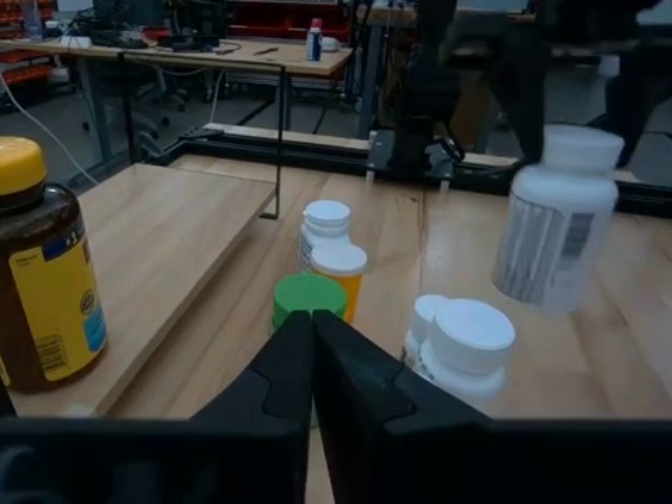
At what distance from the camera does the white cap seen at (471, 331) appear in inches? approx. 9.8 inches
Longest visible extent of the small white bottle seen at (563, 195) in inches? approx. 5.1 inches
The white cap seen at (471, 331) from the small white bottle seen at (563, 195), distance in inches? approx. 5.1 inches
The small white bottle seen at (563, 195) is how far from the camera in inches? approx. 11.8 inches
